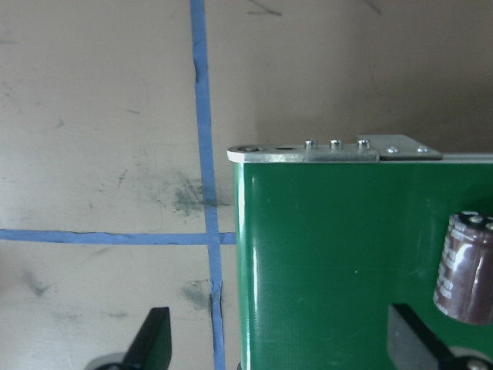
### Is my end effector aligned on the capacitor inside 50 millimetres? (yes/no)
no

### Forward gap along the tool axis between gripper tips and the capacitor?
27 millimetres

